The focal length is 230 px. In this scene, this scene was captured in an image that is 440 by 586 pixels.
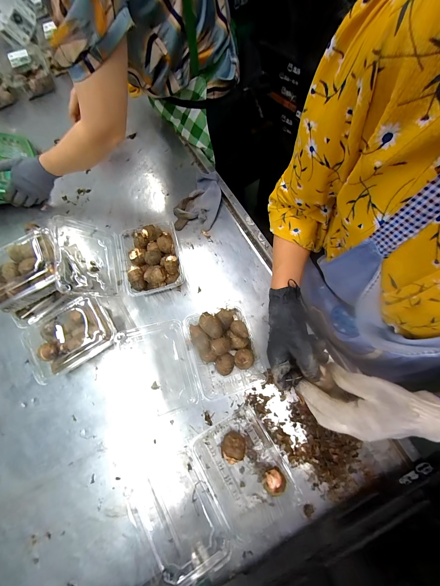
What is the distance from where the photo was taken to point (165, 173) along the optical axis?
66.9cm

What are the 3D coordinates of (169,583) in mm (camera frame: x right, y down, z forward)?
(-78, 448, 350)

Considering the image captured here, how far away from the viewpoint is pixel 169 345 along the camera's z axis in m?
0.504

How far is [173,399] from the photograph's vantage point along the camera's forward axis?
1.550ft

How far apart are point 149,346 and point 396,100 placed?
516mm

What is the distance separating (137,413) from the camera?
0.471 metres

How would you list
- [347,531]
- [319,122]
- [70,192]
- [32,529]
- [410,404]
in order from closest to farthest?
[319,122] → [410,404] → [347,531] → [32,529] → [70,192]

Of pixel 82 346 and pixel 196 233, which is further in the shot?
pixel 196 233

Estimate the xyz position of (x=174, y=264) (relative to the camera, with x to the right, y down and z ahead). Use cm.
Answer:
(-10.0, -6.1, 49.2)

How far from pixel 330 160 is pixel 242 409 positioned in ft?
1.460

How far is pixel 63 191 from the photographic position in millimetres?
692

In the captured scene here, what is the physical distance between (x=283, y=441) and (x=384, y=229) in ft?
1.364

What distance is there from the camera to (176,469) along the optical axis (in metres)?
0.435

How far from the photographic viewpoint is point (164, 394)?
1.571 ft

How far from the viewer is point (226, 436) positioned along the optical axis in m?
0.425

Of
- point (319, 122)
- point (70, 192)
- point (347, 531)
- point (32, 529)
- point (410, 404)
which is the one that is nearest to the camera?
point (319, 122)

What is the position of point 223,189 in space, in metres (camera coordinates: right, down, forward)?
(0.009, -0.271, 0.592)

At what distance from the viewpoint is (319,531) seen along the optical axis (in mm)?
373

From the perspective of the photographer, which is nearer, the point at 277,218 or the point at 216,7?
the point at 277,218

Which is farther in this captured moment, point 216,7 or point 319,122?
point 216,7

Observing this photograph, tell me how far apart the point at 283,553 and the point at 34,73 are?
4.860 feet

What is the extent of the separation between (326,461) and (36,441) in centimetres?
57.5

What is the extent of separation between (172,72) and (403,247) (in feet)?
1.846
